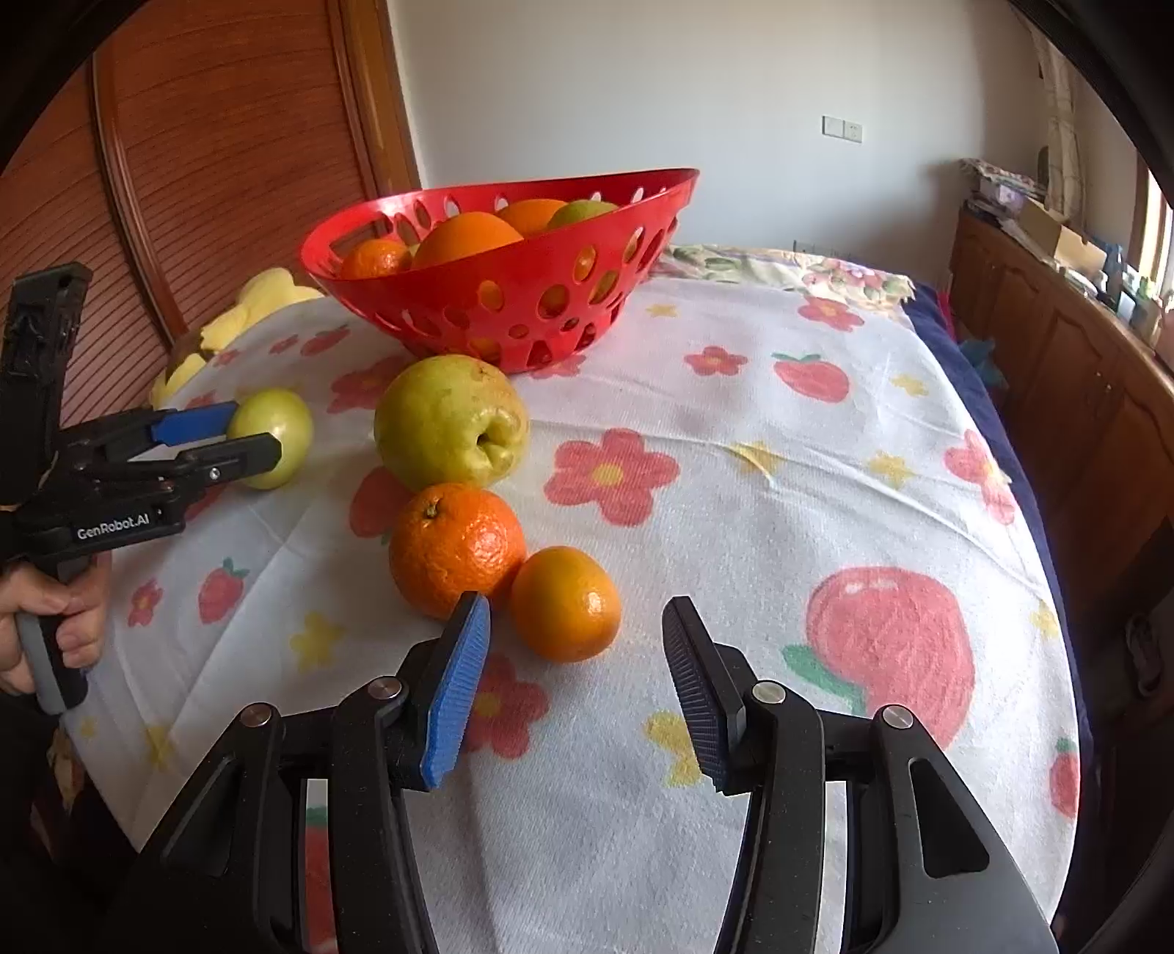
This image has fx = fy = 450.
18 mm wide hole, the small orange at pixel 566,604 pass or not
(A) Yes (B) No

(B) No

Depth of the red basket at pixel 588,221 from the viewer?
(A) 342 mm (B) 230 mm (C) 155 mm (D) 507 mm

(C) 155 mm

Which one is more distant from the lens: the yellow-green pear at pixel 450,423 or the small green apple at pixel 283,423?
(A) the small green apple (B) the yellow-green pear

(A) the small green apple

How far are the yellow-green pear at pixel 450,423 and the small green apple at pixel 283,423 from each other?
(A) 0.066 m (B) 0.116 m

(B) 0.116 m

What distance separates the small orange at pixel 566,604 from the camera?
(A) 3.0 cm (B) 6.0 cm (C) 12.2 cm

(C) 12.2 cm

